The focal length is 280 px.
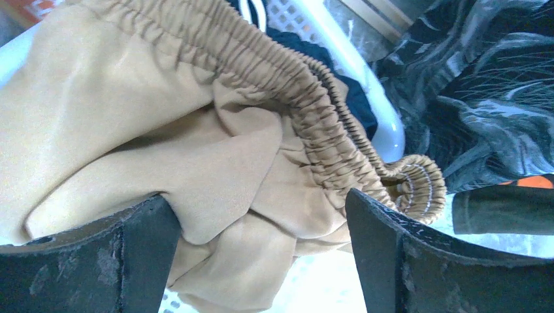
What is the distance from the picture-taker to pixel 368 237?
0.113m

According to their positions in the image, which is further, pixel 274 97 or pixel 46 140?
pixel 274 97

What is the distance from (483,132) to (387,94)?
108 millimetres

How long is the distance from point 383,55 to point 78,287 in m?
0.453

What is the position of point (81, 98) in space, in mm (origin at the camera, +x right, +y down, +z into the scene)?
(-95, -29, 136)

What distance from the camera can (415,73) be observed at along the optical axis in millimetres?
237

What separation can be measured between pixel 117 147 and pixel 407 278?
143 millimetres

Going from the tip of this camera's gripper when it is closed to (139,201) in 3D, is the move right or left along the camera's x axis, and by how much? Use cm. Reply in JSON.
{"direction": "left", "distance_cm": 6.2}

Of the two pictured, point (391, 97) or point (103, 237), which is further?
point (391, 97)

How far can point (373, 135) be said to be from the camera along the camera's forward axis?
0.280 meters

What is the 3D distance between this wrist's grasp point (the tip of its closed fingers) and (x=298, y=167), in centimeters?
4.1

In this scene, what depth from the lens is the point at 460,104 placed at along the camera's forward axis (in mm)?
204

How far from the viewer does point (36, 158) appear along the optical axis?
13.4 centimetres

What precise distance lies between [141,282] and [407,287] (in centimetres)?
8.9

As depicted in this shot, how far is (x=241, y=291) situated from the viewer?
0.578 ft

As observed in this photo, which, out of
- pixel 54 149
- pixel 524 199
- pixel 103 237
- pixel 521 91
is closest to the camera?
pixel 103 237

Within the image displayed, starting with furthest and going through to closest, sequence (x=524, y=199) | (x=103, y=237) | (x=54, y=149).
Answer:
1. (x=524, y=199)
2. (x=54, y=149)
3. (x=103, y=237)

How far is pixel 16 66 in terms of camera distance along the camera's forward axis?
0.478 ft

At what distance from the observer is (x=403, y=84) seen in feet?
0.857

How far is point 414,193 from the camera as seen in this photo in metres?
0.212

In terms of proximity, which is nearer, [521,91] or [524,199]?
[521,91]

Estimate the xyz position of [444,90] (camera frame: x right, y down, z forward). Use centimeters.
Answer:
(12.8, -5.2, 21.2)

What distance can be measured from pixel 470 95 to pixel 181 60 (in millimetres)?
191

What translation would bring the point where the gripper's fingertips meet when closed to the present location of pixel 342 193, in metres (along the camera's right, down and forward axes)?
(0.048, 0.005, 0.033)

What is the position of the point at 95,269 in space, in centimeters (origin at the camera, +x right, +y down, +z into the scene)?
(-4.9, 3.0, 7.5)

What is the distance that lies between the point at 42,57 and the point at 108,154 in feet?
0.182

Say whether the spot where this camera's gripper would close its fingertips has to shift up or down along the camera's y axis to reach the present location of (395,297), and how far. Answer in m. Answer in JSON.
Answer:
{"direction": "down", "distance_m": 0.026}
